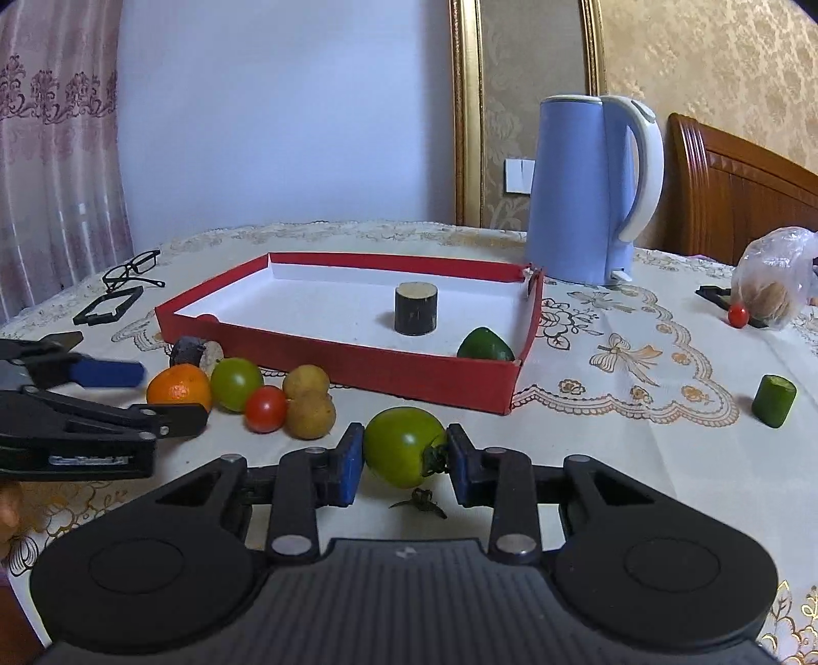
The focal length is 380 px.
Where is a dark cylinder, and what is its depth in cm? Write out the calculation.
Position in the image: (415, 309)
Endpoints: (415, 336), (416, 282)
Size in pixels = √((416 − 415)² + (336 − 282)²) = 54 px
Physical size ≈ 4.4 cm
Distance = focal length × physical size / size in pixels = 380 × 4.4 / 54 = 31.0 cm
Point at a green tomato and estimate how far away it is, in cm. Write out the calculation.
Position in the image: (403, 446)
Endpoints: (381, 478), (418, 408)
Size in pixels = √((418 − 381)² + (478 − 408)²) = 79 px
Physical size ≈ 2.9 cm
Distance = focal length × physical size / size in pixels = 380 × 2.9 / 79 = 13.9 cm
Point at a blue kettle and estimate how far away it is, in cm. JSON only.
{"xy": [587, 189], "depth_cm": 38.0}
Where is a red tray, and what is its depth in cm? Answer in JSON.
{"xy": [358, 361], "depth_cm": 23.1}
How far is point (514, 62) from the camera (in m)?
0.761
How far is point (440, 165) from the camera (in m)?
0.992
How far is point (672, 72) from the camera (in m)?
0.702
